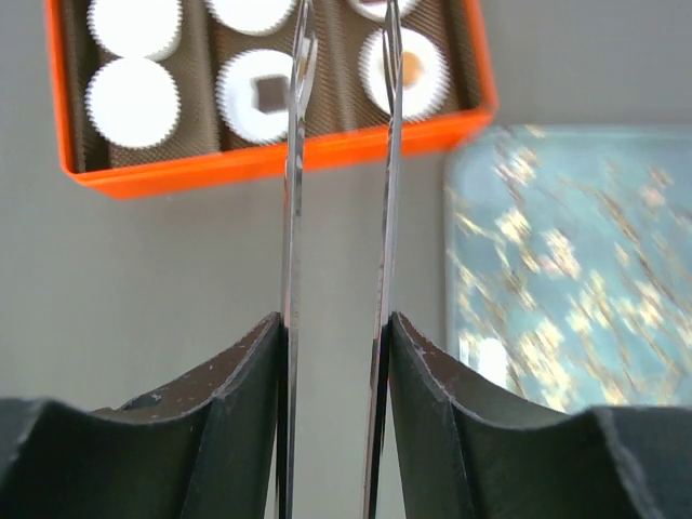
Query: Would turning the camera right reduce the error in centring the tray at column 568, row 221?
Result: Yes.
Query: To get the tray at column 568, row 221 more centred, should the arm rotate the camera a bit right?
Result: Yes.
